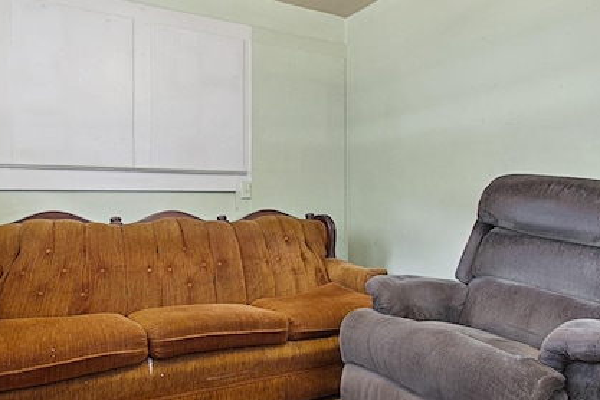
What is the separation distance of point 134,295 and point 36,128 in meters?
1.17

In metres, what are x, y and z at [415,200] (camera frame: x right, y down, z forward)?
(0.79, 0.01, 3.21)

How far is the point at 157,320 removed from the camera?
77.7 inches

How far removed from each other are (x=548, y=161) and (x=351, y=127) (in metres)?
1.61

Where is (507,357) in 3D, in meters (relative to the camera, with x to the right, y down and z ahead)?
(0.63, 0.49, 1.45)

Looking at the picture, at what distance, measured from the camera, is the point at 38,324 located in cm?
184

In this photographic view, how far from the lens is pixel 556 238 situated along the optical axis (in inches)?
81.2

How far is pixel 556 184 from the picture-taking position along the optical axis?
6.89 feet

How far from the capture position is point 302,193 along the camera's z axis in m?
3.61

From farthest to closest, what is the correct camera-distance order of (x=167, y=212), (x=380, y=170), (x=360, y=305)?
1. (x=380, y=170)
2. (x=167, y=212)
3. (x=360, y=305)

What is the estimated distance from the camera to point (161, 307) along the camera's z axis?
237cm

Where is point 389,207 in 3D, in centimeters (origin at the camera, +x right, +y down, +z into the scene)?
(65, 6, 341)

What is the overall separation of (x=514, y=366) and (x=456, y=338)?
0.76 feet

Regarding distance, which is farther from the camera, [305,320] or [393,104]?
[393,104]

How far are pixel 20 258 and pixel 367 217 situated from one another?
240 cm

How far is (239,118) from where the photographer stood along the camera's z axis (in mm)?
3307

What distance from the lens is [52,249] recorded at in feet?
7.43

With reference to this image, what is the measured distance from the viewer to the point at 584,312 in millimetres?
1849

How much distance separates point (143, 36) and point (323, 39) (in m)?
1.49

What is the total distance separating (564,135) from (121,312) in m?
2.47

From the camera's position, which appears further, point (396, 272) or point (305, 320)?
point (396, 272)

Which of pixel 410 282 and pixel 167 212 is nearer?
pixel 410 282

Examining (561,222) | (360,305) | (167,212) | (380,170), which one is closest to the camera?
(561,222)
